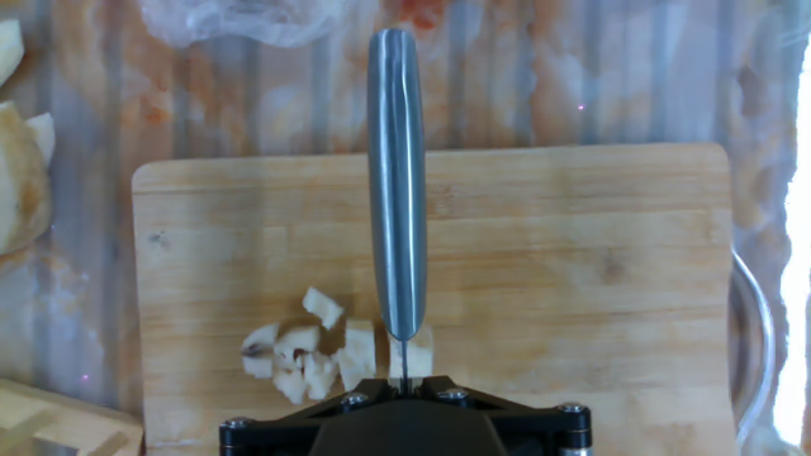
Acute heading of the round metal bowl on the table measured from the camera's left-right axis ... 88°
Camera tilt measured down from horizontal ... 89°
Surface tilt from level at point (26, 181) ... 80°
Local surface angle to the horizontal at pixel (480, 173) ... 0°
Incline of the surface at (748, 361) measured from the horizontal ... 1°
